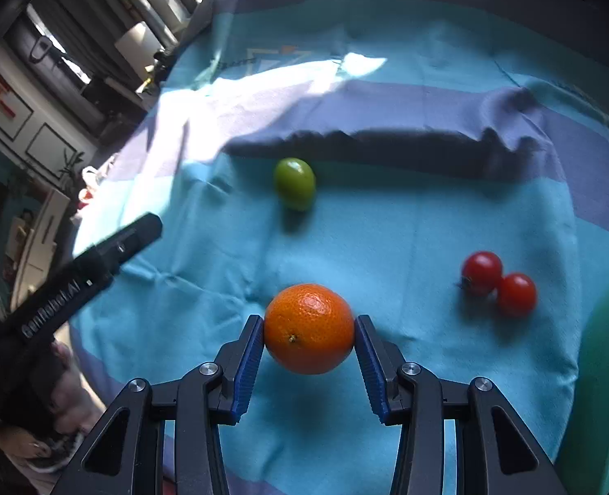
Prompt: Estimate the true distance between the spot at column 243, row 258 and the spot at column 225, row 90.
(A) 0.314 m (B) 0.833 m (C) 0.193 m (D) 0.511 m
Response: (A)

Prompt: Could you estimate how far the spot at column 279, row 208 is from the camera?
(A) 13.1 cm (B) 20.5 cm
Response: (B)

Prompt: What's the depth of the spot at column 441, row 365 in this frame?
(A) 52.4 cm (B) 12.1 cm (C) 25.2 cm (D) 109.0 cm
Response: (B)

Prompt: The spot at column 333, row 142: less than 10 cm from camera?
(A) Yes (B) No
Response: (B)

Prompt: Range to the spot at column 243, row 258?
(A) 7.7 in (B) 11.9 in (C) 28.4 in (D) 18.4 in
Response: (A)

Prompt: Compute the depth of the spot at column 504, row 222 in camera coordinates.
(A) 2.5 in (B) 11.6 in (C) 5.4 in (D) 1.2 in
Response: (C)

